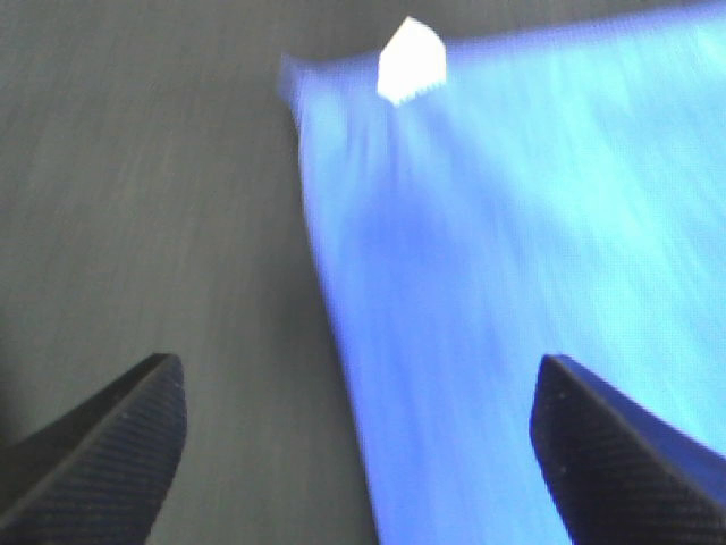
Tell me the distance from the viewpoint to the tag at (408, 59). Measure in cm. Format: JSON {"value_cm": 27.5}
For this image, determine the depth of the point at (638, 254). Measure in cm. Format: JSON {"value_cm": 26.3}
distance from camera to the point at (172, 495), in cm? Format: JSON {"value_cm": 25.1}
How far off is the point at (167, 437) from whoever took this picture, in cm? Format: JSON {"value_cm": 10.9}
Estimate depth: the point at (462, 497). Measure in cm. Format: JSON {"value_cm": 25.0}
